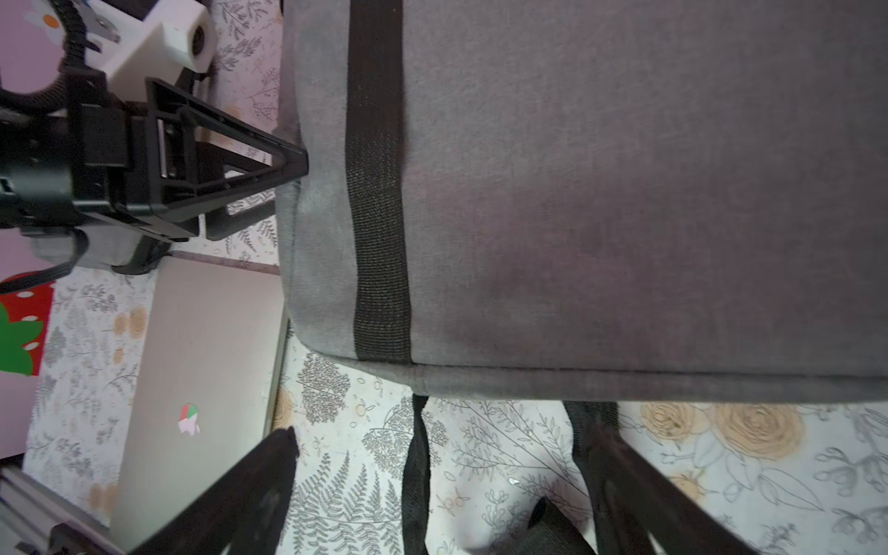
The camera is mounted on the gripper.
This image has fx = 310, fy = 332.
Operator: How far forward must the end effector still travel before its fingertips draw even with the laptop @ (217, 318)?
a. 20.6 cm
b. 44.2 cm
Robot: a
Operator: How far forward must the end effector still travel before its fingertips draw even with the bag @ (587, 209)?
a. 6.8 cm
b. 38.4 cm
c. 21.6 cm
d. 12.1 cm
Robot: a
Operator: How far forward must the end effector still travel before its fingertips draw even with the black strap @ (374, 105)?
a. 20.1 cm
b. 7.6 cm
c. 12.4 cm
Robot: c
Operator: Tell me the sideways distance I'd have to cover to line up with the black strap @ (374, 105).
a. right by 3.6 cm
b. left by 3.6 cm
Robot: b
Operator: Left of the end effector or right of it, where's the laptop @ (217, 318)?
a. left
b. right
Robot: a
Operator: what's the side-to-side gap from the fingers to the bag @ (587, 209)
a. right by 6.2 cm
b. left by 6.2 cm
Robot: a
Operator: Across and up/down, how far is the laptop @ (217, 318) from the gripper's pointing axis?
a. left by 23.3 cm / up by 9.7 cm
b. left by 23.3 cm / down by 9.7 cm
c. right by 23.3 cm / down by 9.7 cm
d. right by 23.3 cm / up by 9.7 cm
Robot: b
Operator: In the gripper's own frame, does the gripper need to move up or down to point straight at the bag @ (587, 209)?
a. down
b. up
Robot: b
